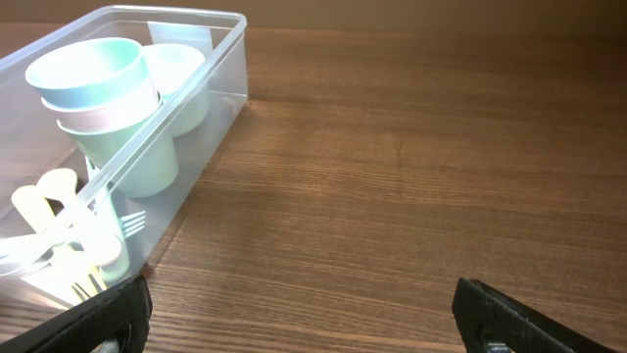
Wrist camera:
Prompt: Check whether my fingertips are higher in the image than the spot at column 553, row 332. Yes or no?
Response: Yes.

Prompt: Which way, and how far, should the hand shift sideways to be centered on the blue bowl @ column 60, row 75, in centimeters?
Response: Left 18.7 centimeters.

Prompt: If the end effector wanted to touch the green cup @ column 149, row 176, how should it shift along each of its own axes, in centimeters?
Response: Left 11.6 centimeters, down 2.4 centimeters, forward 13.2 centimeters.

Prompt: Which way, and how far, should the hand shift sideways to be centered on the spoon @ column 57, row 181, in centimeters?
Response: Left 24.0 centimeters.

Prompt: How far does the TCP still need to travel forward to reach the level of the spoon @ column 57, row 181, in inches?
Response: 7.6 inches.

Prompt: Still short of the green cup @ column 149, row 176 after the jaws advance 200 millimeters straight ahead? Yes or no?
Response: No.

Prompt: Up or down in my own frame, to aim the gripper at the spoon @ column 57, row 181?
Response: Down.

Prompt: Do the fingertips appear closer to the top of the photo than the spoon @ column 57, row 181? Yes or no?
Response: No.

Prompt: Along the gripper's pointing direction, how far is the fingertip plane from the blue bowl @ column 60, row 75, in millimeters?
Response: 171 millimeters.

